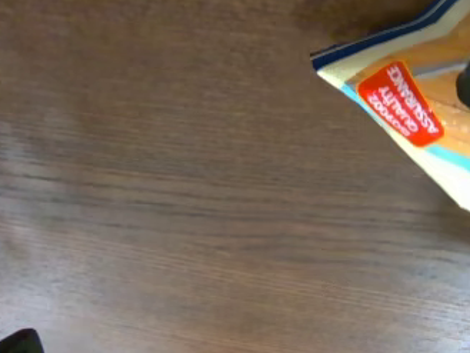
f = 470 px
Should the operator aim the camera further right or left to push the red label at 387,89 out of the frame sooner?
A: left
B: right
A: left
Say the red label at 387,89 is blown rightward. Does it drift toward the middle or the edge of the image?
A: the edge
B: the middle
A: the edge
